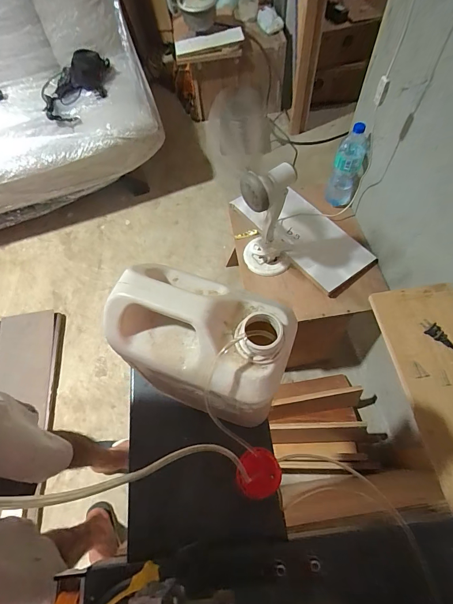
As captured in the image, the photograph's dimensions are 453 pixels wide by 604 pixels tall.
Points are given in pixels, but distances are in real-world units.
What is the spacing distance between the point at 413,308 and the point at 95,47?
1660 mm

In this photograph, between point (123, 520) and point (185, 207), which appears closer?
point (123, 520)

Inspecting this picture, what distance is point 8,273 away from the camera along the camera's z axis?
1.537m

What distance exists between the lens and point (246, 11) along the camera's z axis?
163.8 centimetres

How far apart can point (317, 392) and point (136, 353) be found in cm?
88.6

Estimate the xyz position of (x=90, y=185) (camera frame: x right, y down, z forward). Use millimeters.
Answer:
(-639, -547, 1543)

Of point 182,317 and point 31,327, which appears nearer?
point 182,317

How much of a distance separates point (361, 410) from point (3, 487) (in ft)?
3.520

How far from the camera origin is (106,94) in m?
1.444

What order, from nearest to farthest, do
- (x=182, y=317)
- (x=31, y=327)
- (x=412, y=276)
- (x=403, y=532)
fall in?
(x=182, y=317)
(x=403, y=532)
(x=412, y=276)
(x=31, y=327)

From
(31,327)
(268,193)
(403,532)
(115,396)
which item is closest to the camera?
(403,532)

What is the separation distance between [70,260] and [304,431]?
1264mm

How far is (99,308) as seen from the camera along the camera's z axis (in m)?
1.403

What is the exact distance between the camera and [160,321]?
319mm

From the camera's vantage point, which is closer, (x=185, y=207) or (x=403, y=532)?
(x=403, y=532)

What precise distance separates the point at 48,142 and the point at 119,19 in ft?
2.061

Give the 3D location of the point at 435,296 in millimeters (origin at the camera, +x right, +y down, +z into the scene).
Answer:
(416, -11, 651)

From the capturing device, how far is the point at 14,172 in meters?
1.343

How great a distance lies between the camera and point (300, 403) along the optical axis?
1036 mm

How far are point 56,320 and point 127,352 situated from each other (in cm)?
124.0

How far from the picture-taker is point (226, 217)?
149.7 centimetres

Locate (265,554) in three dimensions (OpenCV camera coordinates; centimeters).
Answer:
(4.7, 30.5, 39.5)

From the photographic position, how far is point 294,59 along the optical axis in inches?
57.00
